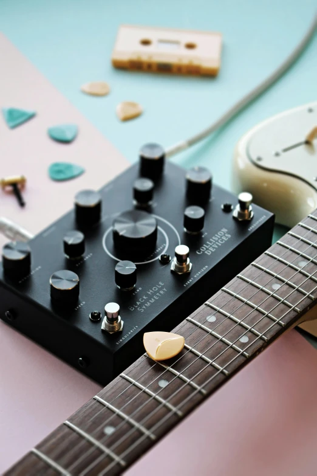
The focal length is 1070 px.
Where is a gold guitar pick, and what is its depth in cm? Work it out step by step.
Pixel: (163, 344)
Opposite edges: (143, 343), (183, 345)
Size in pixels = √((183 − 143)² + (345 − 343)²) = 40 px
Physical size ≈ 2.5 cm
Distance from the camera = focal length × physical size ÷ size in pixels = 1070 × 2.5 ÷ 40 = 66.9 cm
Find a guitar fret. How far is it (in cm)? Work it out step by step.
Pixel: (218, 337)
Opposite edges: (186, 317), (249, 356)
Size in pixels = √((249 − 186)² + (356 − 317)²) = 74 px
Physical size ≈ 4.6 cm
Distance from the camera = focal length × physical size ÷ size in pixels = 1070 × 4.6 ÷ 74 = 66.5 cm
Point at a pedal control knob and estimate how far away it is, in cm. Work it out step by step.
Pixel: (135, 231)
Opposite edges: (112, 223), (156, 240)
Size in pixels = √((156 − 112)² + (240 − 223)²) = 47 px
Physical size ≈ 3.3 cm
Distance from the camera = focal length × physical size ÷ size in pixels = 1070 × 3.3 ÷ 47 = 75.1 cm
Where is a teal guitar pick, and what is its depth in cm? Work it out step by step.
Pixel: (64, 171)
Opposite edges: (48, 171), (84, 170)
Size in pixels = √((84 − 48)² + (171 − 170)²) = 36 px
Physical size ≈ 3.0 cm
Distance from the camera = focal length × physical size ÷ size in pixels = 1070 × 3.0 ÷ 36 = 89.2 cm
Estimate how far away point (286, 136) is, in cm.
84.1
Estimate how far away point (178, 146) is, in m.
0.906
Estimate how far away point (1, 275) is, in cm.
73.5
